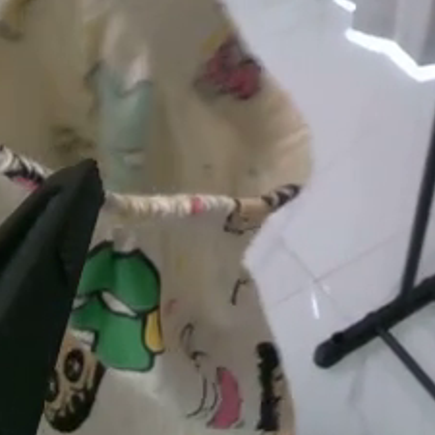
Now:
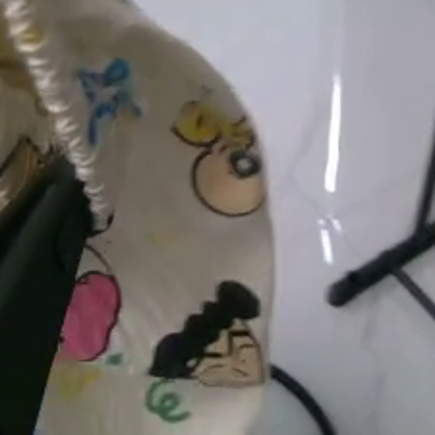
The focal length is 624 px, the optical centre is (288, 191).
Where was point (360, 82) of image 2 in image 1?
[348, 144]
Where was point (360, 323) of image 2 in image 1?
[347, 384]
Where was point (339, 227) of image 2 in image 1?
[326, 288]
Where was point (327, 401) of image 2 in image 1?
out of view
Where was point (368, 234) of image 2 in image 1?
[354, 296]
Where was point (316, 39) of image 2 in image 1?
[305, 103]
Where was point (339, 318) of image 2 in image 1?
[326, 378]
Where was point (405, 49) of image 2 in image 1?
[391, 113]
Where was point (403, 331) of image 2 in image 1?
[388, 393]
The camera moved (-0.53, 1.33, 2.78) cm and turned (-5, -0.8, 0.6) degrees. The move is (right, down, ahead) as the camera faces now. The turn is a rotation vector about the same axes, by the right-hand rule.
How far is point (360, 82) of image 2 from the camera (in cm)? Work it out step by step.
Same point in image 1: (348, 144)
Lens distortion: small
Without the rotation = (348, 144) rotated by (5, 0.8, -0.6) degrees = (357, 88)
Parallax in y = 88 - 82 = 6 px, too small to triangulate
Estimated depth: about 149.0 cm
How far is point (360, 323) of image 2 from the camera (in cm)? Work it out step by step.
Same point in image 1: (347, 384)
Lens distortion: small
Without the rotation = (347, 384) rotated by (5, 0.8, -0.6) degrees = (356, 325)
Parallax in x = 356 - 360 = -4 px, too small to triangulate
Estimated depth: about 114.6 cm
